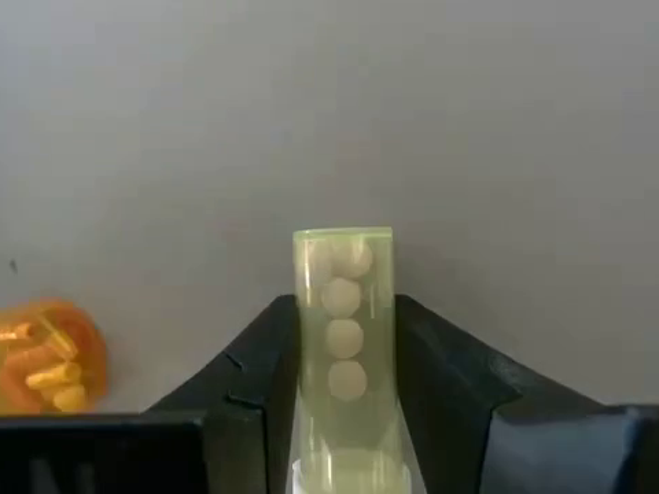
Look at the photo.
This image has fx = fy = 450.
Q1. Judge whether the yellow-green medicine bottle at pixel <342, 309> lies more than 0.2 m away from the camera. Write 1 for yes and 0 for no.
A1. 0

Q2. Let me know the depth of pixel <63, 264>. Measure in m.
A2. about 0.15 m

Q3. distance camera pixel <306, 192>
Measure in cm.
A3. about 12 cm

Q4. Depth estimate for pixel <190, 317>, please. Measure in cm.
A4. about 14 cm

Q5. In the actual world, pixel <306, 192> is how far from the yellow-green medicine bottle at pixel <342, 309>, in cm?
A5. about 4 cm

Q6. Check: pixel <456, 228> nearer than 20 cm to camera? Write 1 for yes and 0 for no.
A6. 1

